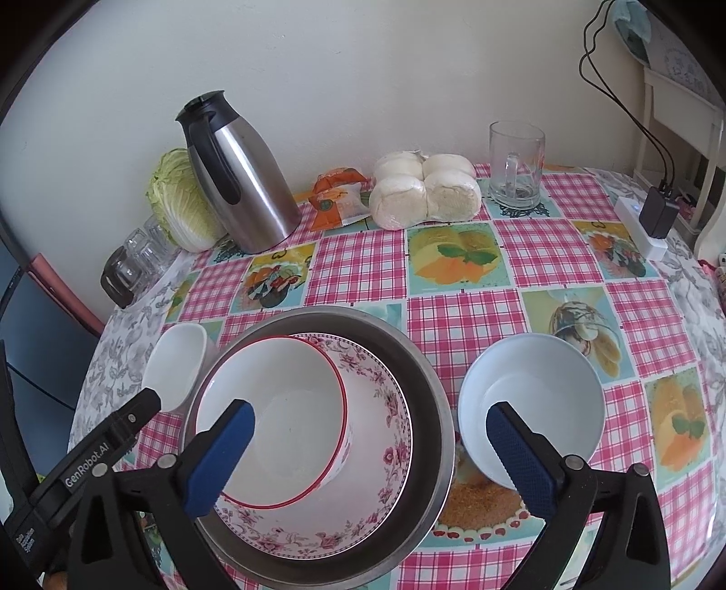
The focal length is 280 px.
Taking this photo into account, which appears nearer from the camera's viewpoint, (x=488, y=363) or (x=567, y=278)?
(x=488, y=363)

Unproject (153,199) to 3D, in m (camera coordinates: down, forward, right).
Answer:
(-0.205, 0.337, -0.365)

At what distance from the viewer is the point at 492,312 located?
0.27 m

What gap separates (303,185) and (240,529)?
23.02 inches

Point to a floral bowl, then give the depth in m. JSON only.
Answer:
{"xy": [390, 431], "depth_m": 0.187}

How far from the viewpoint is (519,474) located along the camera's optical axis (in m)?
0.07

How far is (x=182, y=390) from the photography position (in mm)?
302

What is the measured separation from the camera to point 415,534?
4.96 inches

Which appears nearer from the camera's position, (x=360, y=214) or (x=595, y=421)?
(x=595, y=421)

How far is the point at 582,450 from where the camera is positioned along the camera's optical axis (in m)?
0.13

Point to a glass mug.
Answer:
[515, 166]

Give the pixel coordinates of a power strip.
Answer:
(652, 248)

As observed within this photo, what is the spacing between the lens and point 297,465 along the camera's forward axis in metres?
0.20

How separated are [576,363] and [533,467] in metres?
0.15

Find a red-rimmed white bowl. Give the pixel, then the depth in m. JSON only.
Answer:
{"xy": [282, 409], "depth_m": 0.215}

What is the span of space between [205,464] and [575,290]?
34.5 centimetres

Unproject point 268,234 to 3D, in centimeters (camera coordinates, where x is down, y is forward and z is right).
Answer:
(-13.7, 41.1, -15.8)

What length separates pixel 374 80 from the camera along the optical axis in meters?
0.35

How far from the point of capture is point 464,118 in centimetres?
39.1

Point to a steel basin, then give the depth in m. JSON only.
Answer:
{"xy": [422, 363], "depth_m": 0.191}

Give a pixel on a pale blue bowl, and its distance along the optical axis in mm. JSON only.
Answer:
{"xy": [531, 400], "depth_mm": 187}

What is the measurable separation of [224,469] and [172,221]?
0.49m

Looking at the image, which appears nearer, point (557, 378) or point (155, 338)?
point (557, 378)
